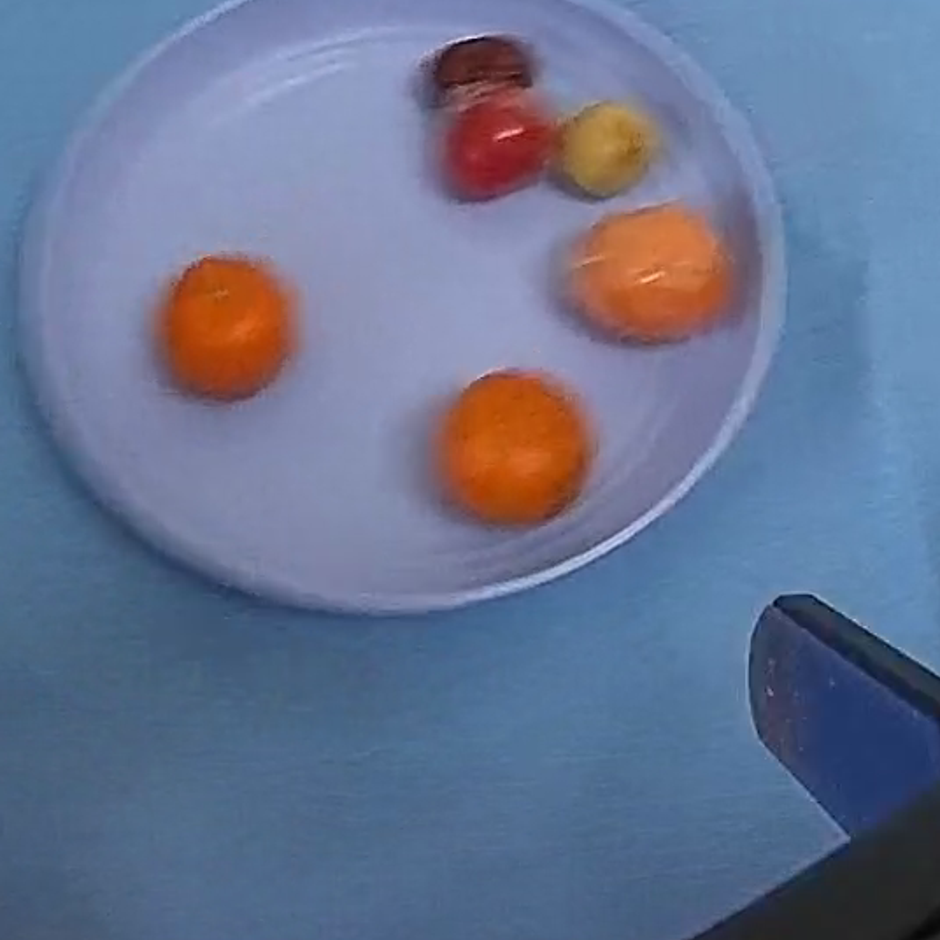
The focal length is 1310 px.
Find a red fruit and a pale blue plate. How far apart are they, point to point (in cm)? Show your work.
Red fruit: at (493, 151), depth ≈ 35.4 cm
Pale blue plate: at (279, 135), depth ≈ 37.9 cm
Offset across the image ≈ 6.0 cm
Depth offset = 37.9 - 35.4 = 2.5 cm
Distance = √(offset across the image² + depth offset²) = √(6.0² + 2.5²) = 6.5 cm
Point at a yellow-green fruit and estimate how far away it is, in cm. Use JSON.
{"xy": [611, 142], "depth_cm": 35.0}
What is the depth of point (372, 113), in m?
0.38
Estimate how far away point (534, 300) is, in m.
0.35
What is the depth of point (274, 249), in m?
0.36
